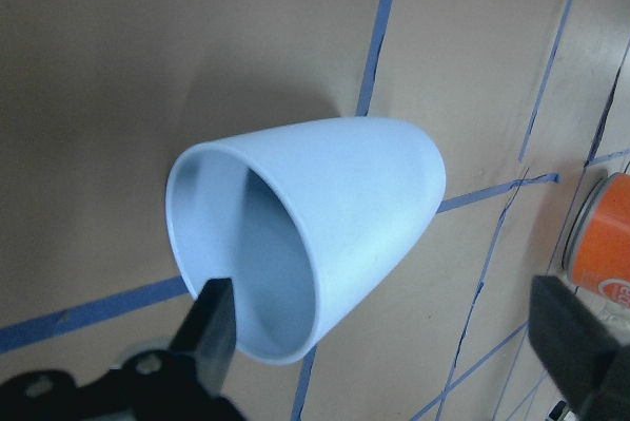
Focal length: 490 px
Please find the distance between the cup at <302, 212> and the gripper's fingertips.

37 mm

